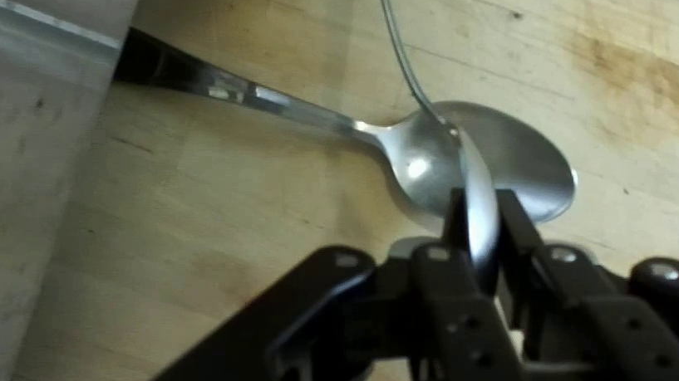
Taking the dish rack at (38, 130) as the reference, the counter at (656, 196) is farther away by 7.5 centimetres.
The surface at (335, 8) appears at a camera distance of 22.5 centimetres.
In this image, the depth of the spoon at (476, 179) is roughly 16.2 centimetres.
